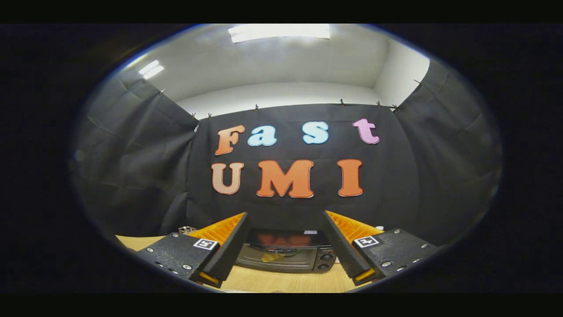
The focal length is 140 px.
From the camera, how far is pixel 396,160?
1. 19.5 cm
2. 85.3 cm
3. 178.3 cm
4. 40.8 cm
2
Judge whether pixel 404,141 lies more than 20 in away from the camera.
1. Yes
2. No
1
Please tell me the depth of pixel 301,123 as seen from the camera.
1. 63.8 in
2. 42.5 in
2
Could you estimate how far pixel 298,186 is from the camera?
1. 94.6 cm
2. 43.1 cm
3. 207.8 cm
1
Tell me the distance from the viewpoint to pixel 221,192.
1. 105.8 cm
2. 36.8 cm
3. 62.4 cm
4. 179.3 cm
1
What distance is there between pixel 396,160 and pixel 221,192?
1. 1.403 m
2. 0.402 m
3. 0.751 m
1
